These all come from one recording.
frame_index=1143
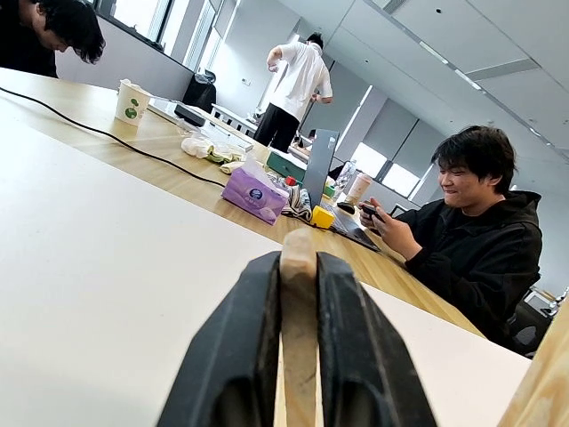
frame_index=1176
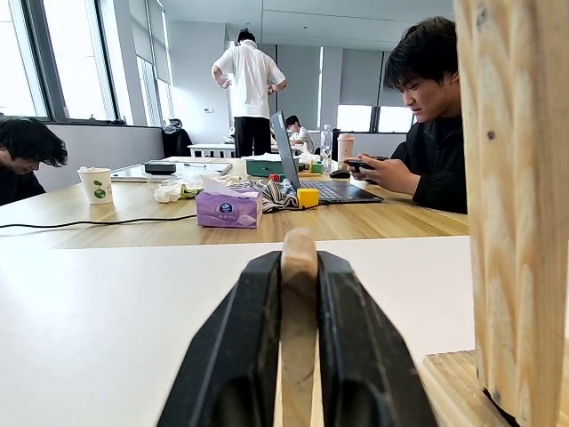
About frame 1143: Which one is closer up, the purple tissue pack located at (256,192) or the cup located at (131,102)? Pretty sure it's the purple tissue pack.
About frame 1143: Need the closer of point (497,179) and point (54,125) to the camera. Should be point (54,125).
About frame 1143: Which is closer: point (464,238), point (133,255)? Point (133,255), I think.
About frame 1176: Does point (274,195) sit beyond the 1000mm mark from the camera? no
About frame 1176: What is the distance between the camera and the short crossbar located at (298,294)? 84mm or so.
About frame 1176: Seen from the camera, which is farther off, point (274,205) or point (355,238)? The more distant is point (274,205).
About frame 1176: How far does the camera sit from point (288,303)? Point (288,303) sits about 85mm away.
